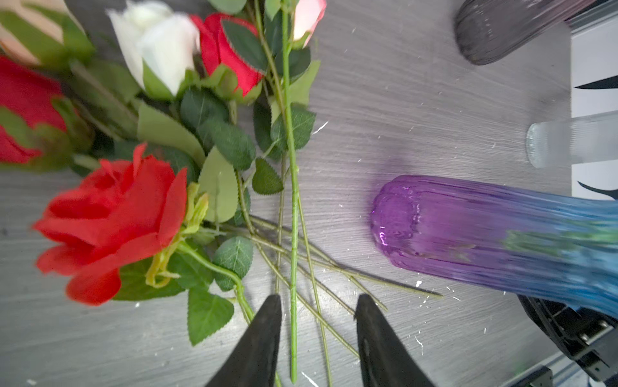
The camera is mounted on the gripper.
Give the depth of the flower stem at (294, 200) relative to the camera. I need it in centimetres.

~19.3 centimetres

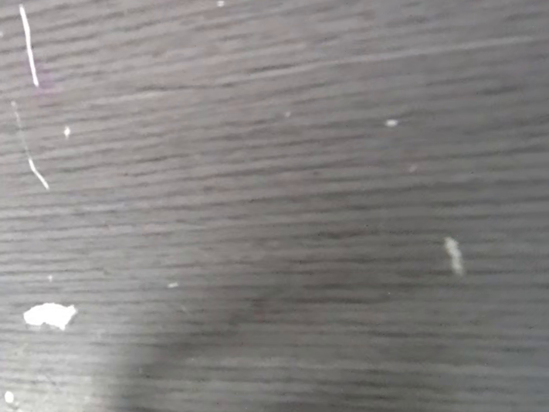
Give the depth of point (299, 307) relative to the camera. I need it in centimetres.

~10.5 centimetres

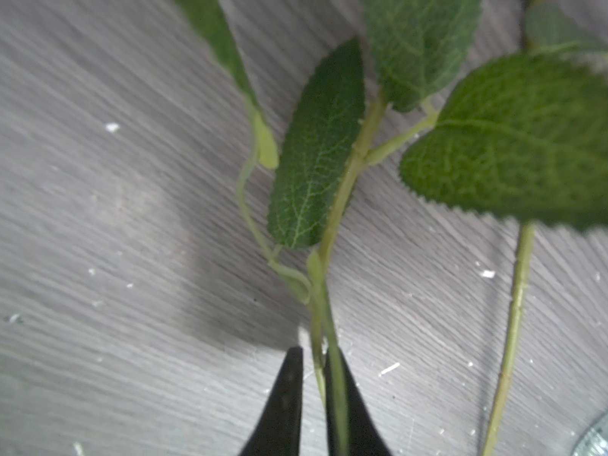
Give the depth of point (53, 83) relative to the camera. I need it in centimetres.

~6.3 centimetres

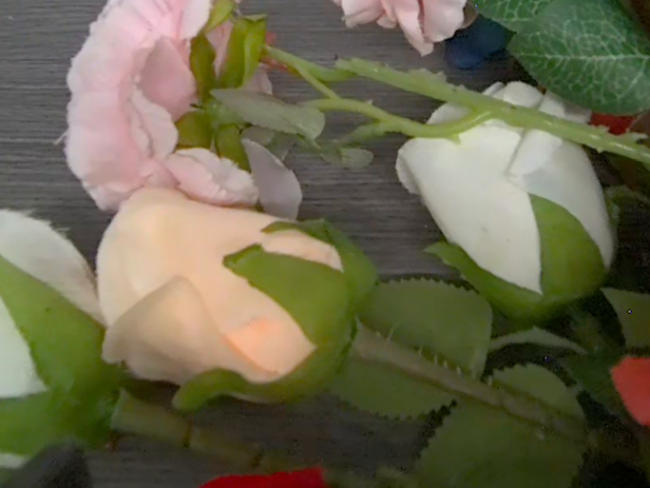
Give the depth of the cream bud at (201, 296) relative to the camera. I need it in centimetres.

~12.2 centimetres

